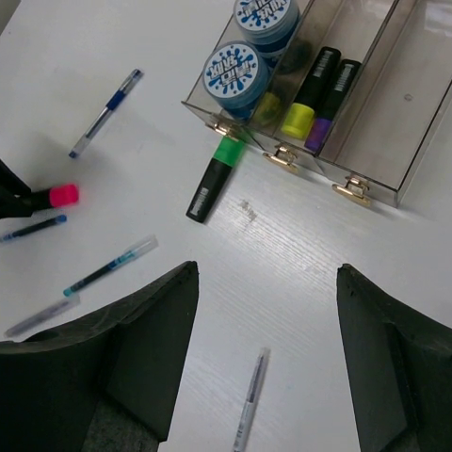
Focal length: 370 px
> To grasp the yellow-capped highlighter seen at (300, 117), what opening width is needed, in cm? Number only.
2.6
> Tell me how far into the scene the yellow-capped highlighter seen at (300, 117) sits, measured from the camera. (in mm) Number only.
392
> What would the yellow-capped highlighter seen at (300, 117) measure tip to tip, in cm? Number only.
10.8
